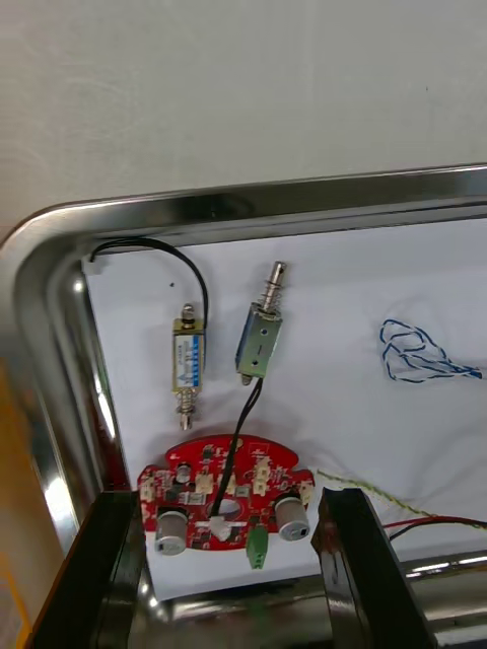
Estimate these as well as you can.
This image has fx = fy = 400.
viewer distance to the circuit board seen at (193, 482) = 20.0 cm.
the spot at (189, 200) depth from viewpoint = 13.9 cm.
estimated 3D distance, the circuit board seen at (193, 482) to the spot at (398, 199) = 15.9 cm.
the spot at (398, 199) depth estimate = 14.5 cm.
depth at the spot at (247, 90) = 15.8 cm.
the spot at (74, 164) range from camera = 16.0 cm.
the spot at (56, 147) z distance from camera = 15.7 cm.
the spot at (360, 465)–the spot at (405, 393) distance = 4.8 cm.
